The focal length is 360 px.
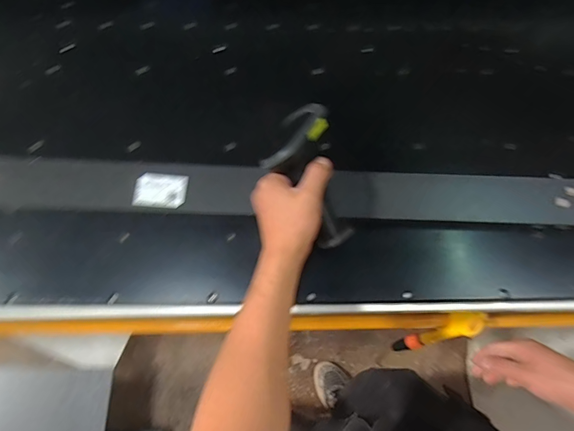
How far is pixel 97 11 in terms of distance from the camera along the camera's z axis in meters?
0.606

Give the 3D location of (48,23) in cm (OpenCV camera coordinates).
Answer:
(-41.4, -33.3, 59.9)

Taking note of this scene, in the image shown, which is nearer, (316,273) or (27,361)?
(316,273)

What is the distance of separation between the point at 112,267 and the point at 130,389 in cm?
98.1

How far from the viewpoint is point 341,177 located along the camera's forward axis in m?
0.517

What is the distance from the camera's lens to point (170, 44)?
59.5 centimetres

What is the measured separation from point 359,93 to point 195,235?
356 millimetres

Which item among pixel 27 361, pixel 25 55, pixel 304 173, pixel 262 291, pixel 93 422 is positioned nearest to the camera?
pixel 262 291

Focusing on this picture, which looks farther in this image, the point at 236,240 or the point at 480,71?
the point at 480,71

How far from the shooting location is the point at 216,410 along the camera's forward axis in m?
0.292

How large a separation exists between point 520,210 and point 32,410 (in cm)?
113.9

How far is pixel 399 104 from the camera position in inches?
24.07

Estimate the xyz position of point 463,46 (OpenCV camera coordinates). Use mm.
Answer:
(302, -291, 659)

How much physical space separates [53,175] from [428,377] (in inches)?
54.09

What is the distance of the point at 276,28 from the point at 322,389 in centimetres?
113.7

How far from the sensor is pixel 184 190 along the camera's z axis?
48.2 cm

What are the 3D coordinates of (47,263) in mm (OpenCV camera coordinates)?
(-310, 62, 448)

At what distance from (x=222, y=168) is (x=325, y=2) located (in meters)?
0.383

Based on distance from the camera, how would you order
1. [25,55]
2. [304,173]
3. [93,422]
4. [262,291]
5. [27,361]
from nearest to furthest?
[262,291] < [304,173] < [25,55] < [93,422] < [27,361]

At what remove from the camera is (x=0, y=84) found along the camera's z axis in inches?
21.47

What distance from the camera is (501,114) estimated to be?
2.031 feet

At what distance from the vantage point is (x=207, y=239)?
1.607 ft

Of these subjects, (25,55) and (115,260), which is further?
(25,55)
